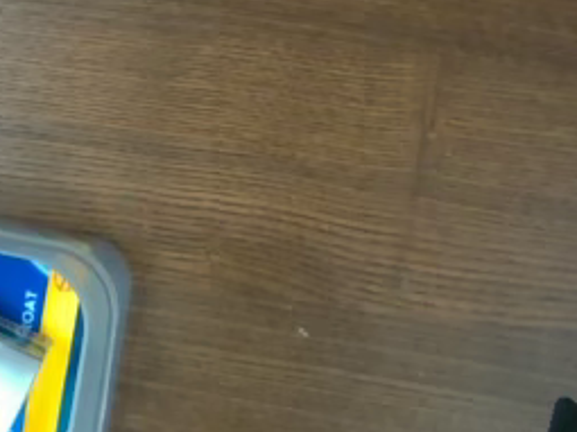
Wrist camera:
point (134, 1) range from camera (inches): 11.3
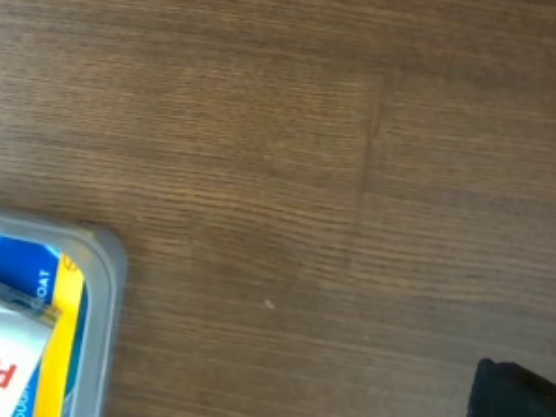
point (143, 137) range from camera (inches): 11.3
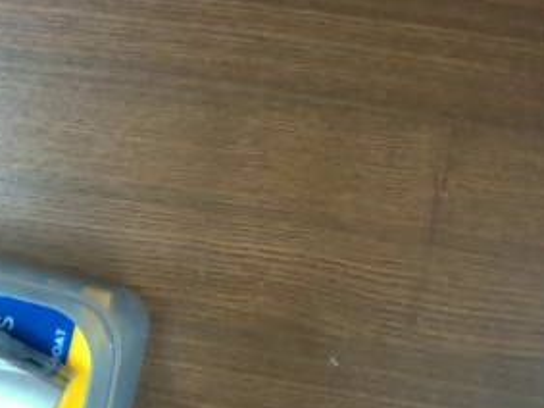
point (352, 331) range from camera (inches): 11.3
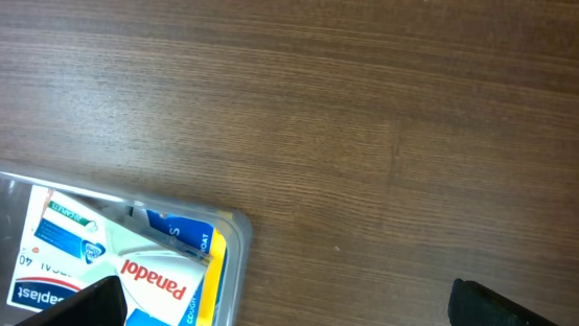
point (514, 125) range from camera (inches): 10.8
